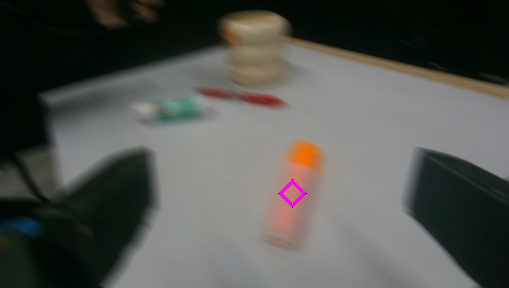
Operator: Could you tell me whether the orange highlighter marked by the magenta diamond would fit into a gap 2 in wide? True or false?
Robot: True
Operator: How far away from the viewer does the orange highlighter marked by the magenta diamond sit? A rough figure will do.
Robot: Around 9 in
